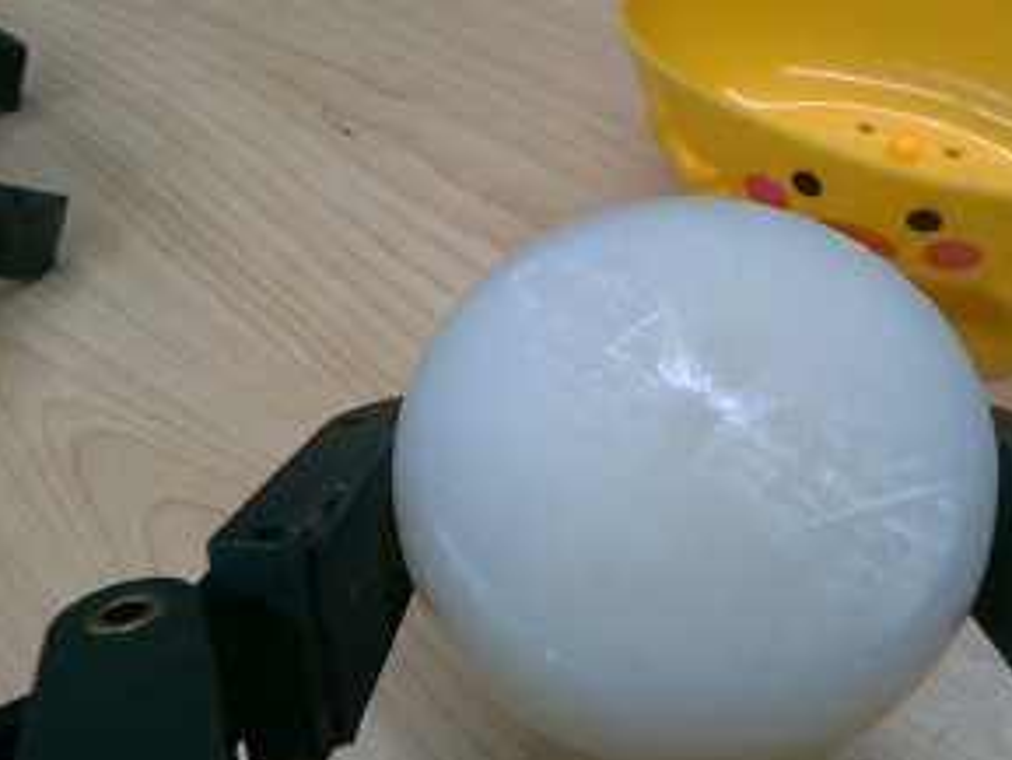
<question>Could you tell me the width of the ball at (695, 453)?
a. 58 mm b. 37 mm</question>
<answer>a.</answer>
